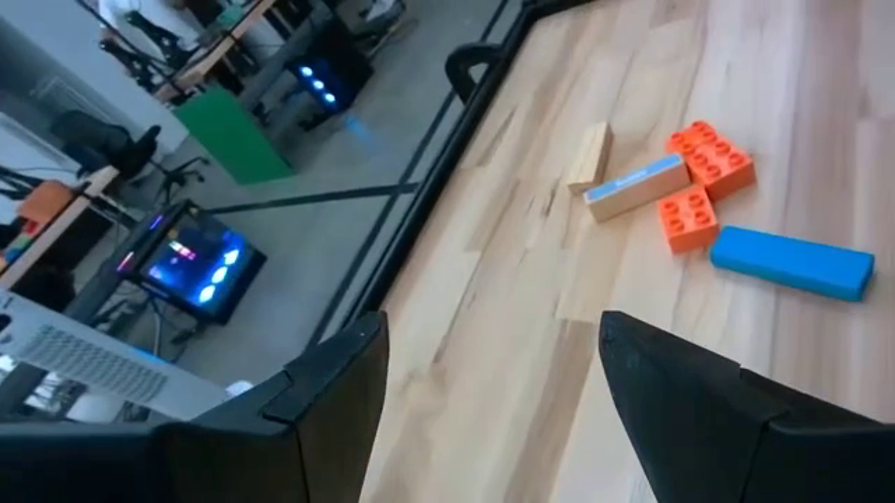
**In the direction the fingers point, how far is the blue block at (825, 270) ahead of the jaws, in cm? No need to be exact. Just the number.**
13

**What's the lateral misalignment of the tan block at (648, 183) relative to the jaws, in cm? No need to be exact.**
right 14

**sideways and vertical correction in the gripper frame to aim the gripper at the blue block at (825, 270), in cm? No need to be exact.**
right 19, down 4

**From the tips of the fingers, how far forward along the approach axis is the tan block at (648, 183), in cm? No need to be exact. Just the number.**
24

